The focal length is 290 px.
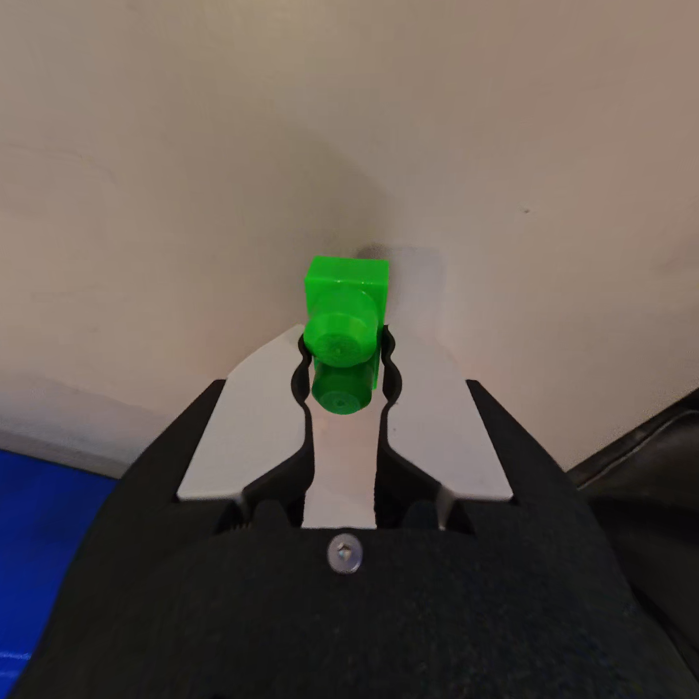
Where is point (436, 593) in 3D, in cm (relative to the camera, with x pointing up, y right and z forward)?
(-3.7, 1.3, 4.4)

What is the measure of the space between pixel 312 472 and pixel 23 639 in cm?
21.3

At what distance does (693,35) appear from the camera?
10.7 centimetres

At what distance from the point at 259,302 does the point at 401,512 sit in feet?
0.676

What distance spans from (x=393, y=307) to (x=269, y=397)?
0.322 feet

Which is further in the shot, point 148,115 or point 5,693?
point 5,693

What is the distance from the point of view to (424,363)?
0.100m

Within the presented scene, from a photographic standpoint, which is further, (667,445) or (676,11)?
(667,445)

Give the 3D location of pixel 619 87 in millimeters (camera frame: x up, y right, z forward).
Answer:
(102, 105, 114)

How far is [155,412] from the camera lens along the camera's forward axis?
201 mm

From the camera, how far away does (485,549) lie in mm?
49

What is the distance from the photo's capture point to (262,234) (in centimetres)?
14.1

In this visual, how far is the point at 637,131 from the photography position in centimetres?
12.2

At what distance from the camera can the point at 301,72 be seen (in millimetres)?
111

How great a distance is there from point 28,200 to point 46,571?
20.9 centimetres

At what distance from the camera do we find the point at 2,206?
0.434 feet

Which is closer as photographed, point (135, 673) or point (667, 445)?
point (135, 673)

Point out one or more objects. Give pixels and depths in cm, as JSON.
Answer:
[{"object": "grey table", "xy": [340, 132], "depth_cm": 12.1}, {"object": "green two-stud mega block", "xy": [346, 302], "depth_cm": 10.2}]
